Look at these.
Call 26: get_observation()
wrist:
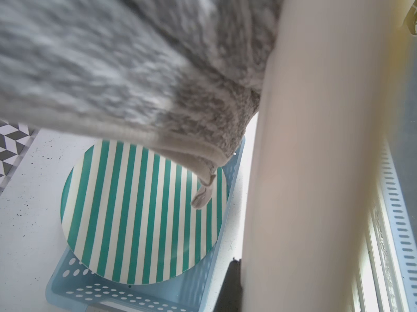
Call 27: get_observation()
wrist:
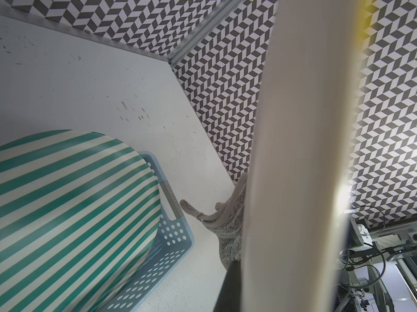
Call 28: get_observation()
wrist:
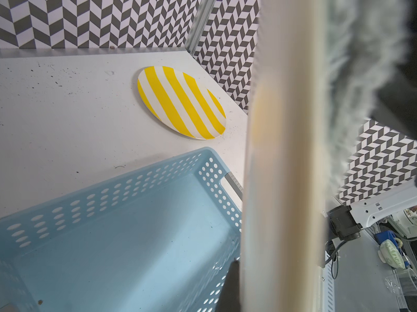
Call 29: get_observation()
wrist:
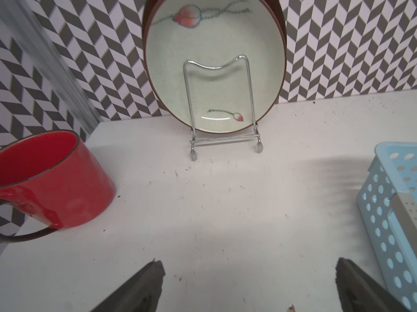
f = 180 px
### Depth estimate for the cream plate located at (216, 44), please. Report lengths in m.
0.236 m

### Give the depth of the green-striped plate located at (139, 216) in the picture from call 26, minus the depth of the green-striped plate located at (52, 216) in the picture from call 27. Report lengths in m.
0.054 m

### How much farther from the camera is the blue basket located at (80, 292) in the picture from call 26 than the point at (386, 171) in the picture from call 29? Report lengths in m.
0.136 m

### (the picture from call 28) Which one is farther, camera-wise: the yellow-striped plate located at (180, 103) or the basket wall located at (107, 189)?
The yellow-striped plate

